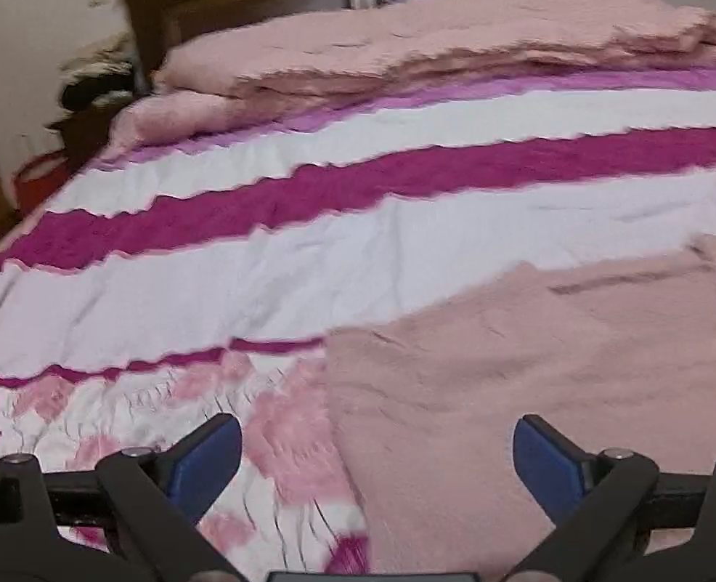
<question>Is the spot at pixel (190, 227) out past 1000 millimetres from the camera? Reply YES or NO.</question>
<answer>NO</answer>
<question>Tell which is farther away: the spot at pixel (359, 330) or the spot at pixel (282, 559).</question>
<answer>the spot at pixel (359, 330)</answer>
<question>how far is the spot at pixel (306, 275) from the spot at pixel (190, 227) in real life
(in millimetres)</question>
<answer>approx. 224 millimetres</answer>
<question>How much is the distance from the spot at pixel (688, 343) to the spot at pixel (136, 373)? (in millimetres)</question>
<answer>approx. 370 millimetres</answer>
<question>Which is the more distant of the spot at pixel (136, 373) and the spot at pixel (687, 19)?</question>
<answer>the spot at pixel (687, 19)</answer>
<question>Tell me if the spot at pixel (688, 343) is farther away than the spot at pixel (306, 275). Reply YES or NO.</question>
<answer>NO</answer>
